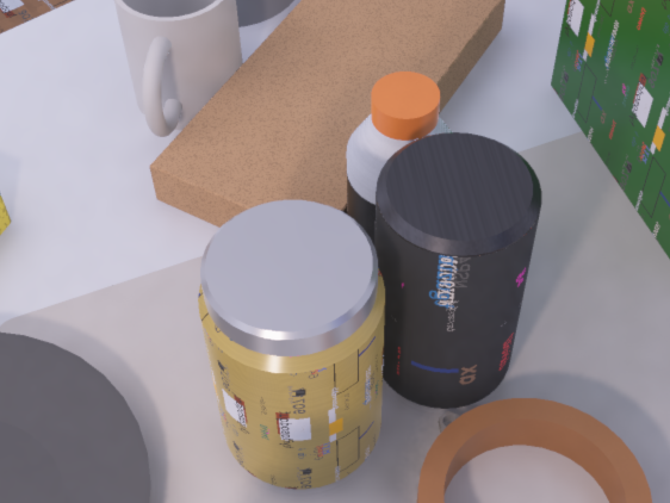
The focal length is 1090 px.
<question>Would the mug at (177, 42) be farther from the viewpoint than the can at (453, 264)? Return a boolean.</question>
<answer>true</answer>
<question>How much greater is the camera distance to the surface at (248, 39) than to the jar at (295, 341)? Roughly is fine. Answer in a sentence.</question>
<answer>Measured from the camera, the surface at (248, 39) sits behind the jar at (295, 341) by 28 cm.</answer>
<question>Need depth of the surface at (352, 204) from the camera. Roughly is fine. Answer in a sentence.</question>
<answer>Looking through the camera, the surface at (352, 204) is about 52 cm away.</answer>
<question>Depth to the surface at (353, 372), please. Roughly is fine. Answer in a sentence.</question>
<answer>From the lens, the surface at (353, 372) is about 42 cm away.</answer>
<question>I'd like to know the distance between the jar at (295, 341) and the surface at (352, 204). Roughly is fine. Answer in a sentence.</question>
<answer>The distance of the jar at (295, 341) from the surface at (352, 204) is about 14 cm.</answer>
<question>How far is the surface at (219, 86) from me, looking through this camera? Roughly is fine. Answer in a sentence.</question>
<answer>The camera is separated from the surface at (219, 86) by 61 cm.</answer>
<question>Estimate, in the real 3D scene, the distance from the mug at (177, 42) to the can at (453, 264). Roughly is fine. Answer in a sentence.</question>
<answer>In the real scene, the mug at (177, 42) and the can at (453, 264) are separated by 23 cm, point to point.</answer>
